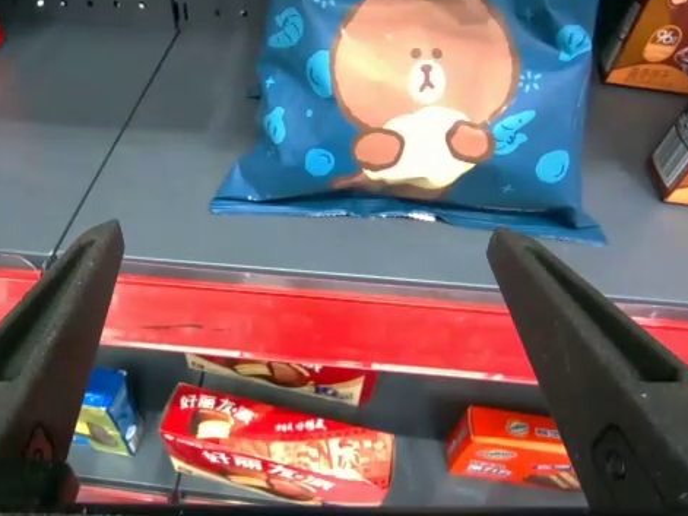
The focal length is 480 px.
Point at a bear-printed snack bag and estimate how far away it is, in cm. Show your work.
Pixel: (425, 82)
Opposite edges: (260, 116), (583, 116)
Apparent size = 583 - 260 = 323 px
Actual size ≈ 14.6 cm
Depth = focal length · actual size / apparent size = 480 · 14.6 / 323 = 21.7 cm
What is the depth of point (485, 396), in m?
0.585
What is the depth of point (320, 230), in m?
0.247
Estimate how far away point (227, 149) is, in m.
0.291
